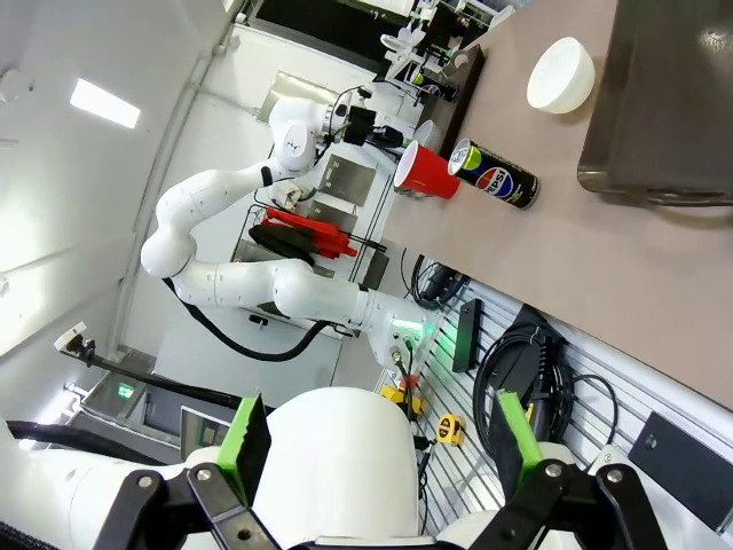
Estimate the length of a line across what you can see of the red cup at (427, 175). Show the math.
Actual size ≈ 8.1 cm
Endpoints: (420, 191), (438, 154)
Size in pixels = sqrt((438 - 420)^2 + (191 - 154)^2) = 41 px
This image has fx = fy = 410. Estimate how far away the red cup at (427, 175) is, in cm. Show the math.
Depth = focal length * actual size / size in pixels = 410 * 8.1 / 41 = 81.0 cm
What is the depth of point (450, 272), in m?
0.996
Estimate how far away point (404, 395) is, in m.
0.928
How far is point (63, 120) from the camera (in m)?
1.915
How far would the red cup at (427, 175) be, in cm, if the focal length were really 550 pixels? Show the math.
Depth = focal length * actual size / size in pixels = 550 * 8.1 / 41 = 108.7 cm
